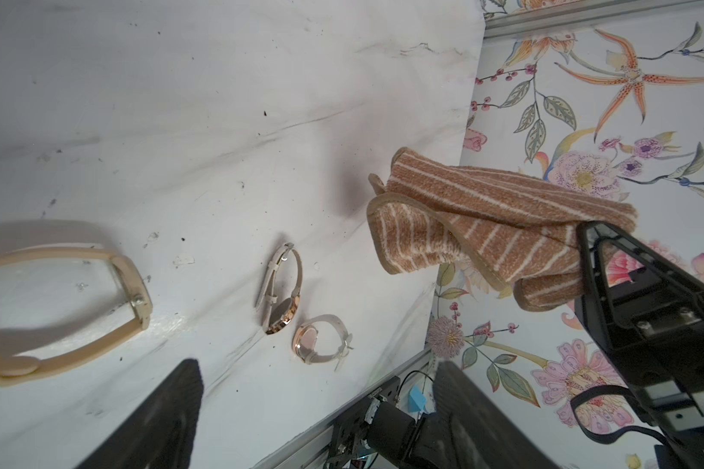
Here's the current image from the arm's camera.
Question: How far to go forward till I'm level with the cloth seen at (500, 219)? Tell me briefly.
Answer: About 4.7in, forward only.

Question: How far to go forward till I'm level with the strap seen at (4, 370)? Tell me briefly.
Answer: About 0.5in, forward only.

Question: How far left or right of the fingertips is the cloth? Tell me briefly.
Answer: Estimate: 4.8in to the right.

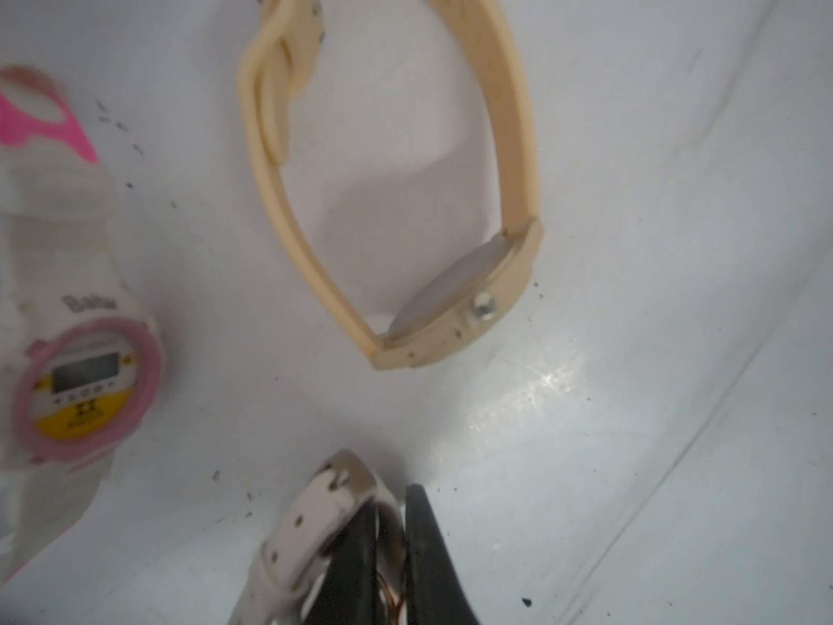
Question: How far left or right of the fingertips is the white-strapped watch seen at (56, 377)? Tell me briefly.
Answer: Estimate: 2.5in to the left.

